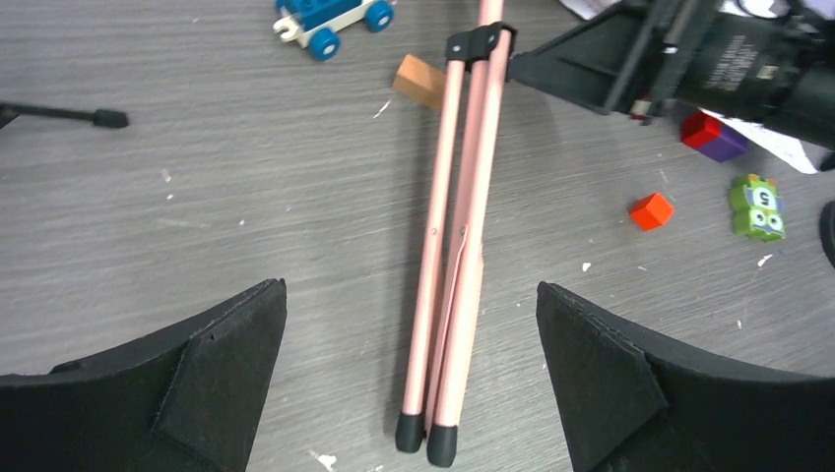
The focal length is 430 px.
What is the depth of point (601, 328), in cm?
9.8
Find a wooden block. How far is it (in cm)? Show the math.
Location: (418, 79)
Endpoints: (414, 99), (432, 66)
Size in pixels = sqrt((432 - 414)^2 + (99 - 66)^2) = 38 px
Real size ≈ 3.4 cm
Depth = focal length * real size / size in pixels = 430 * 3.4 / 38 = 38.5 cm
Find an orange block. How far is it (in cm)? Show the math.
Location: (651, 213)
Endpoints: (638, 225), (665, 199)
Size in pixels = sqrt((665 - 638)^2 + (225 - 199)^2) = 37 px
Real size ≈ 3.5 cm
Depth = focal length * real size / size in pixels = 430 * 3.5 / 37 = 40.7 cm
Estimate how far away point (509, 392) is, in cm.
35.2
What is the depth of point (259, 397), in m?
0.12
